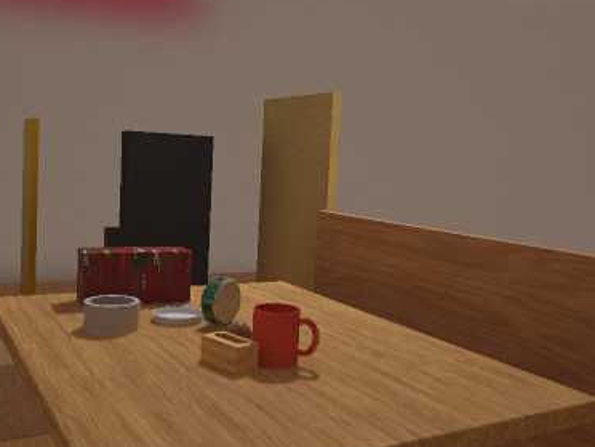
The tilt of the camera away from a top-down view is 85°.
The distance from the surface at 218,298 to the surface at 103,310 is 195 millimetres.
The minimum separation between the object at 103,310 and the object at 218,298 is 106 millimetres.
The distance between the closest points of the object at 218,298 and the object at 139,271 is 152 millimetres.
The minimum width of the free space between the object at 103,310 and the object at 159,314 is 36 millimetres.
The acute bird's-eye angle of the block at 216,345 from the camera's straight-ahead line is 45°.
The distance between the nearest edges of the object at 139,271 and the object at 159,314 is 93 millimetres.
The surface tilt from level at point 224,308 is 90°.
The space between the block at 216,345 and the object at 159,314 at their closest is 180 millimetres.
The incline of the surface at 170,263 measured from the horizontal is 90°.
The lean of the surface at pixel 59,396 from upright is 90°.
